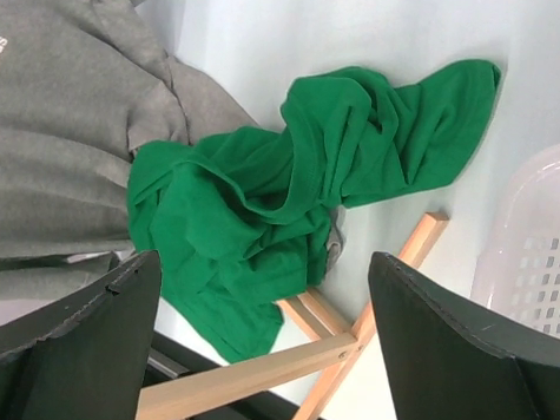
**hey which is further back, pixel (x=406, y=382) or pixel (x=410, y=84)**
pixel (x=410, y=84)

**Measure the straight-line distance from pixel (x=407, y=158) to pixel (x=521, y=245). Answer in centimetres.**
13.9

**Would you say pixel (x=407, y=158) lies more than 20cm from where the camera is?**
Yes.

**What's the length of the vector from pixel (x=406, y=382) to pixel (x=113, y=35)? Answer in centimetres.**
57.4

**Tell me the distance from the camera to pixel (x=8, y=19). Answer in centimetres.**
48.3

**Estimate the distance between the camera and pixel (x=113, y=35). Answer in centimetres.**
56.5

